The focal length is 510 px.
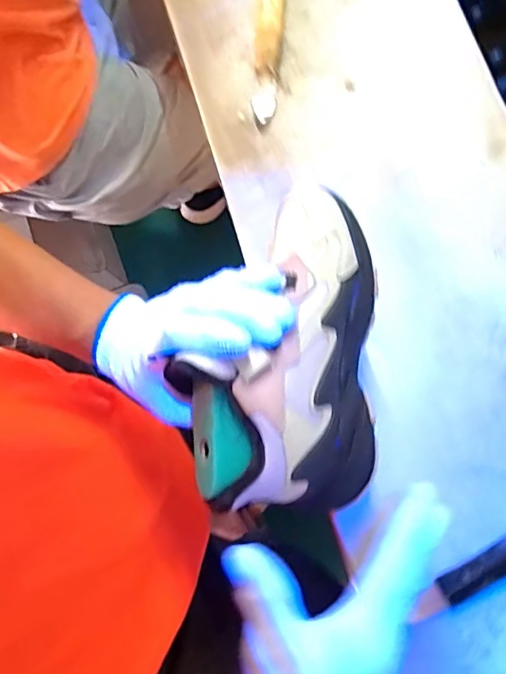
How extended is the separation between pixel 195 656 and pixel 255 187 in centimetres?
47.4

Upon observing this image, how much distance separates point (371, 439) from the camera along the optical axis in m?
0.378

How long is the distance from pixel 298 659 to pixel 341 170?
42.4 cm

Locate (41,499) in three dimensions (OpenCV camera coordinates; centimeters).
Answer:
(-14.1, 11.3, 34.6)

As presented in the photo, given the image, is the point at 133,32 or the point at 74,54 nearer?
the point at 74,54

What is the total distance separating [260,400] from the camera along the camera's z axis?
331 mm

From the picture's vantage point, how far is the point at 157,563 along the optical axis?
443 mm

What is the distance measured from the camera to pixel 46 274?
16.20 inches

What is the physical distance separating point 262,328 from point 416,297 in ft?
0.635

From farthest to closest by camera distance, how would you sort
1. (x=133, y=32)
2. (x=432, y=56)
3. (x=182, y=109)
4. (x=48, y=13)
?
(x=133, y=32), (x=182, y=109), (x=48, y=13), (x=432, y=56)

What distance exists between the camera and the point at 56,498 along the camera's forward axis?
14.23 inches

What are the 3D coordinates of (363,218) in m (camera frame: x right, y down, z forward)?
(0.108, -0.108, 0.490)

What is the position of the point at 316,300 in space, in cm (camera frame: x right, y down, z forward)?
(4.7, -2.3, 36.2)

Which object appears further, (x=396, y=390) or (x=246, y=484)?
(x=396, y=390)

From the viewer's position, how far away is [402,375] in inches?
17.47

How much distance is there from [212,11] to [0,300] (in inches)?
16.05

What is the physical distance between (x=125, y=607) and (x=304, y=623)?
16.8 centimetres

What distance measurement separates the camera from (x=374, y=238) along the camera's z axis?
1.577 feet

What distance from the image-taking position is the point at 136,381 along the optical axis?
0.390 m

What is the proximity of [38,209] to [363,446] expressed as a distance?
25.93 inches

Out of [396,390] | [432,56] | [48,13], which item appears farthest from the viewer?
[48,13]

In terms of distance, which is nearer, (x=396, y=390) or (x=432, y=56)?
(x=396, y=390)

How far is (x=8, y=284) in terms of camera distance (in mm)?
403
